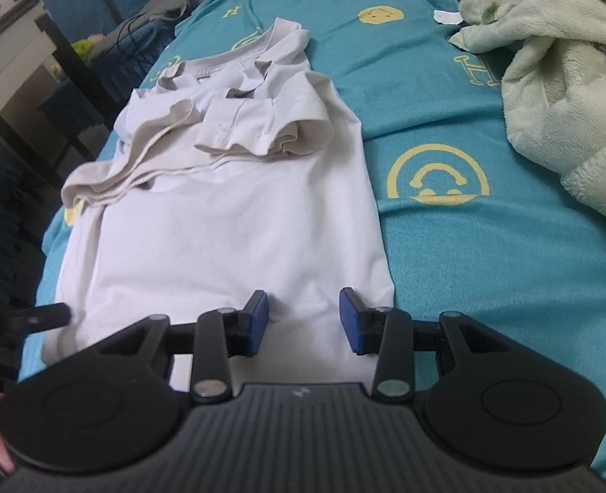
In this photo, of point 86,109 and point 482,165, the more distant one is point 86,109.
Comparing point 128,266 and point 370,156, the smaller distance from the camera belongs to point 128,266.
From point 86,109 to point 166,218 it is 119.2 cm.
